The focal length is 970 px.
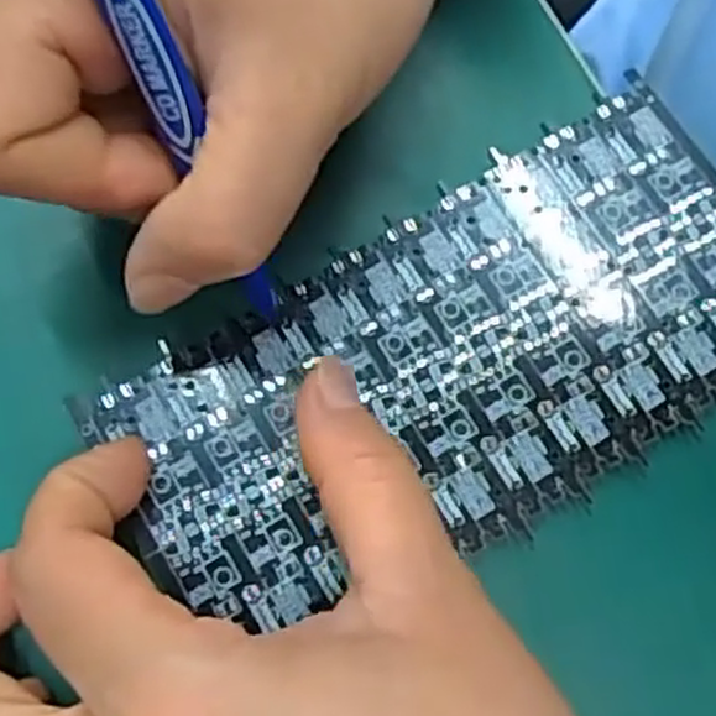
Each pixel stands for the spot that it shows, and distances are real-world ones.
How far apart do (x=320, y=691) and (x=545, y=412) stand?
0.307 ft

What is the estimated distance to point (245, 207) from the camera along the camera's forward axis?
177 millimetres

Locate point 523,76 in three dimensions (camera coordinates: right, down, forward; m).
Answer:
(0.042, -0.072, 0.248)

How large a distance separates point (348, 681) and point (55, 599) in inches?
2.17

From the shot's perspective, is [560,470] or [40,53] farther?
[560,470]

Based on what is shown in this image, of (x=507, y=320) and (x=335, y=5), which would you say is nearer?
(x=335, y=5)

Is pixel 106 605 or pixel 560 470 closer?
pixel 106 605

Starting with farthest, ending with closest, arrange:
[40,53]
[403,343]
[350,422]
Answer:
[403,343] > [350,422] > [40,53]

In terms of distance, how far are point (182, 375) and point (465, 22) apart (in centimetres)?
11.5

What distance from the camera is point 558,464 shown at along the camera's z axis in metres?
0.225

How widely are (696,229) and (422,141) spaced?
0.070m

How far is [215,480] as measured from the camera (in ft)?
0.724

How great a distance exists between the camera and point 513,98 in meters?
0.247

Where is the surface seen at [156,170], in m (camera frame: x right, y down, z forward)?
(-0.040, -0.037, 0.186)

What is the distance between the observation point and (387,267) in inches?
9.23

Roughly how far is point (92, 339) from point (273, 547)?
64mm

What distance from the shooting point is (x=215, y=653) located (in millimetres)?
163

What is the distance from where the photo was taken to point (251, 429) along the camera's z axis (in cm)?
22.3

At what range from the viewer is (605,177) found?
241 mm

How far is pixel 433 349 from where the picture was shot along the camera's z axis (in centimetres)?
23.0

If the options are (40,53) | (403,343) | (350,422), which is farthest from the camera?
(403,343)

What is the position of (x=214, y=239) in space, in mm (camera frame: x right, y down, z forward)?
(-27, -22, 178)

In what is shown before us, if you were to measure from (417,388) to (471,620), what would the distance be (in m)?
0.060
